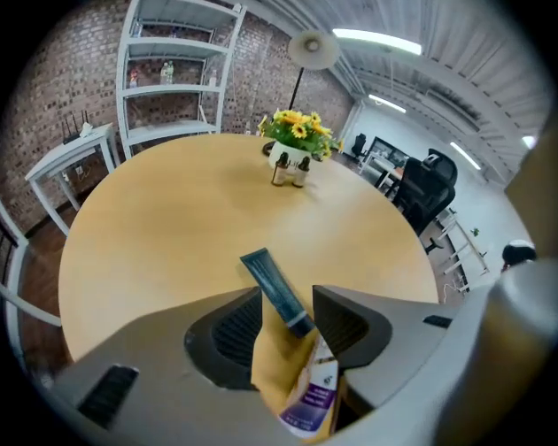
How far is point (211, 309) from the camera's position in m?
0.06

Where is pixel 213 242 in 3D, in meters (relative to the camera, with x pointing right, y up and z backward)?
(-0.092, -0.027, -0.179)

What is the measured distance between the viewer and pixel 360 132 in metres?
4.16

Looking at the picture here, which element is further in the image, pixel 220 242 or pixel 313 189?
pixel 313 189

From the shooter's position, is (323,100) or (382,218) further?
(323,100)

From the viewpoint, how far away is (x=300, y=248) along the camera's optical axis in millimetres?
209

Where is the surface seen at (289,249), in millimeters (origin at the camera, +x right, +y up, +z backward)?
(16, -42, -202)

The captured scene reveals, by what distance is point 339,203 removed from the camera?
34.7 cm

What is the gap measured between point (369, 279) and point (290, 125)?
0.39 metres

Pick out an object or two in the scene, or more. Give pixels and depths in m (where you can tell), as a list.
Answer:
- dark tube (271, 284): 0.145 m
- white bottle (309, 399)

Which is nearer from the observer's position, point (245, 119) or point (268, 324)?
point (268, 324)

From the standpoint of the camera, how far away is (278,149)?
0.34 meters

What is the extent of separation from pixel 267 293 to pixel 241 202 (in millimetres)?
173

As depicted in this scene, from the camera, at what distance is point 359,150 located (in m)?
4.27

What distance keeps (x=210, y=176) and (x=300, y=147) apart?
0.796ft

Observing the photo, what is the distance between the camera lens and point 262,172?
0.36m

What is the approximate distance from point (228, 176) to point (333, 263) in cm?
29.2

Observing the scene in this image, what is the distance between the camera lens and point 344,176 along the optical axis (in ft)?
1.76
